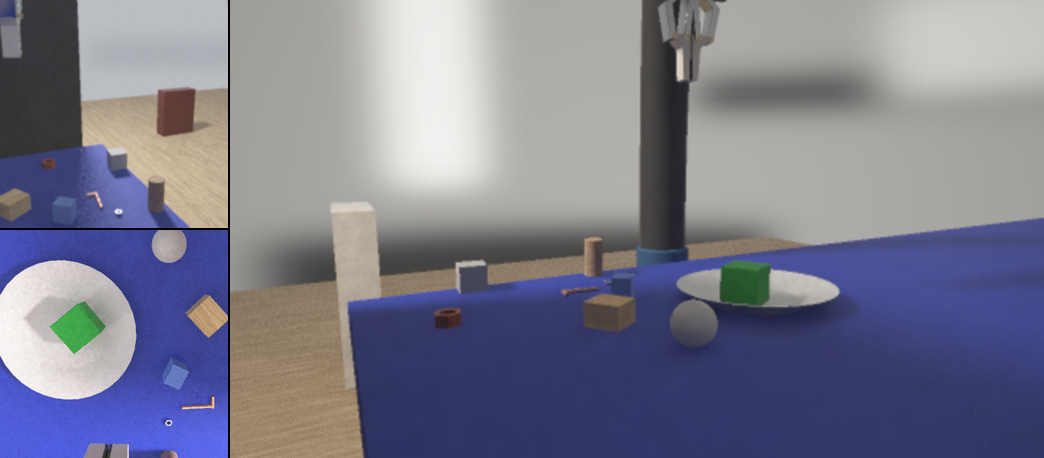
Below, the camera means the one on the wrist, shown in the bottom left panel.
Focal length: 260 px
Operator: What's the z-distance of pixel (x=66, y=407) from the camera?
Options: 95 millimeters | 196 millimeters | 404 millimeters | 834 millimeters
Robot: 404 millimeters
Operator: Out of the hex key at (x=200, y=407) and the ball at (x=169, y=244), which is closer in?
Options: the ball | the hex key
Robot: the ball
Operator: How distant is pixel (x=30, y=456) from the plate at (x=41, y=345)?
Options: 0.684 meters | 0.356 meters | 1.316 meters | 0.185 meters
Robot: 0.185 meters
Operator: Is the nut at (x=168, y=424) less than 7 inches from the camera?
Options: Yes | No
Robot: No
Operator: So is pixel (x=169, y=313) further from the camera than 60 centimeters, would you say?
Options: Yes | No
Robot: No
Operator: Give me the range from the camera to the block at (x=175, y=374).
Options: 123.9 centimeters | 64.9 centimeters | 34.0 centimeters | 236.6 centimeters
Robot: 34.0 centimeters
